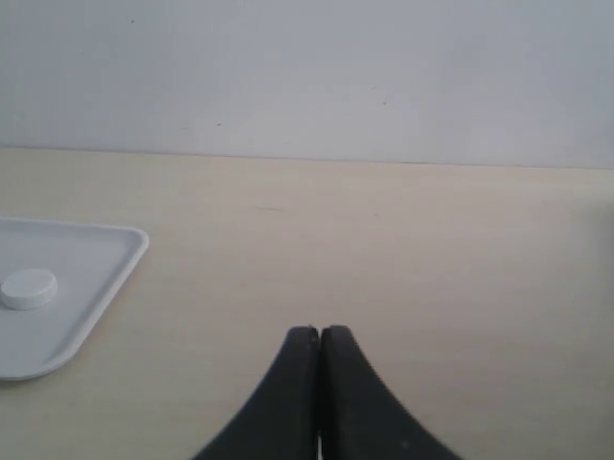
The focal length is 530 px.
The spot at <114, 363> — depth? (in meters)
0.374 m

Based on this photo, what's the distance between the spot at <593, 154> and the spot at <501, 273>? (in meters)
0.296 m

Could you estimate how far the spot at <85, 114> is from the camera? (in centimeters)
67.2 cm

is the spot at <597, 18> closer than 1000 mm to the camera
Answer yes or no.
yes

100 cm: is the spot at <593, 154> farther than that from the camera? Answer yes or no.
no

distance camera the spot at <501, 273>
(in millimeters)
481 mm

